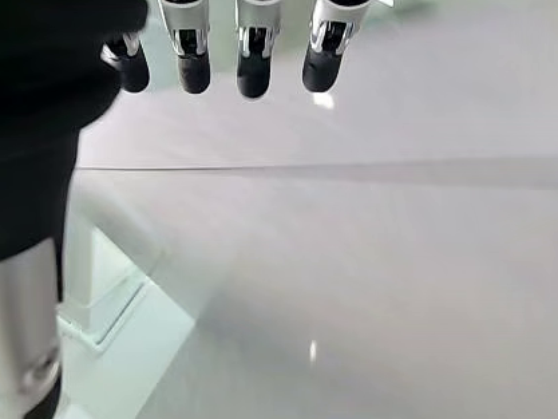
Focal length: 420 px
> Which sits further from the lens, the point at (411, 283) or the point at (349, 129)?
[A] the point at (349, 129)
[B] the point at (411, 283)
[B] the point at (411, 283)
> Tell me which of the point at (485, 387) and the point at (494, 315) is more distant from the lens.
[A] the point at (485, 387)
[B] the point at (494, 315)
[A] the point at (485, 387)
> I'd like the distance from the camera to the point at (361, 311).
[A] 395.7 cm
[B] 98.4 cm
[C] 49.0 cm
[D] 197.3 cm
[B] 98.4 cm
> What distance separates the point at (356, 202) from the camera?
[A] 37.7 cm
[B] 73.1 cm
[B] 73.1 cm
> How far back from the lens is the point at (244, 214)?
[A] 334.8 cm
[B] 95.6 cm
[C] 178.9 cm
[B] 95.6 cm
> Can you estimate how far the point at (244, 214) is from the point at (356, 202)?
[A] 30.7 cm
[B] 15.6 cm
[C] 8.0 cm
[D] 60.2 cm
[A] 30.7 cm
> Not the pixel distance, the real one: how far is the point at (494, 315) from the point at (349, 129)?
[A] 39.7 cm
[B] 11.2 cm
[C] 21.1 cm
[A] 39.7 cm
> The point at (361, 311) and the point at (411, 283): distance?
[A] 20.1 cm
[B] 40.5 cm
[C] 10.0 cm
[A] 20.1 cm
